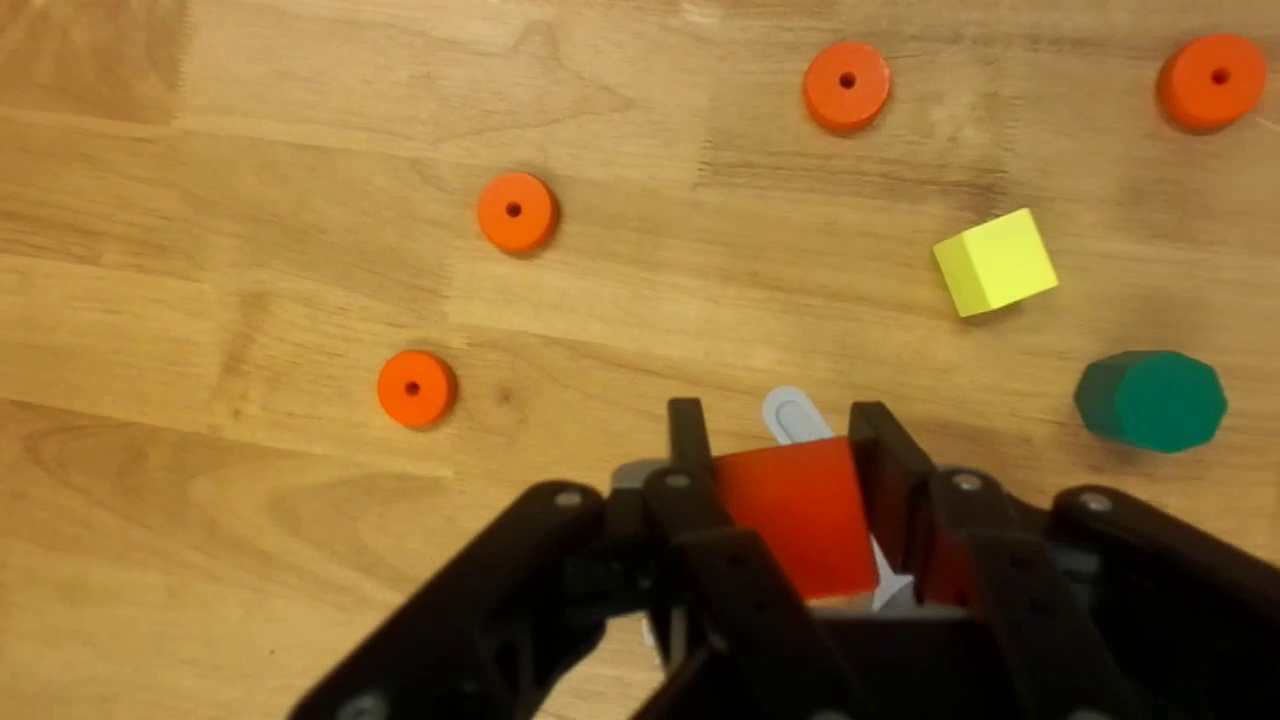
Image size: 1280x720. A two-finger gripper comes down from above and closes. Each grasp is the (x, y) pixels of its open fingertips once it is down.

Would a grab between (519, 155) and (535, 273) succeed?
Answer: Yes

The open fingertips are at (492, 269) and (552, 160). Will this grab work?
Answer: Yes

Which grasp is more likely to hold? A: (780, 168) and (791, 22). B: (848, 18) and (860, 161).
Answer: B

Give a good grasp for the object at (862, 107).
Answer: [[780, 69], [907, 113]]

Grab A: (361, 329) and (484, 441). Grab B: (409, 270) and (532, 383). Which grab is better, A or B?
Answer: A

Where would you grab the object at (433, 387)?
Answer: [[412, 328], [428, 444]]

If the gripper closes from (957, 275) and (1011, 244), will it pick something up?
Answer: No

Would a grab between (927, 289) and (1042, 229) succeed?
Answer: Yes

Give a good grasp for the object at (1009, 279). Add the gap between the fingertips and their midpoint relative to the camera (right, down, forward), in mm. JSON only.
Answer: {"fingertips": [[925, 290], [1048, 241]], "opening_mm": 54, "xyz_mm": [147, -42, 316]}

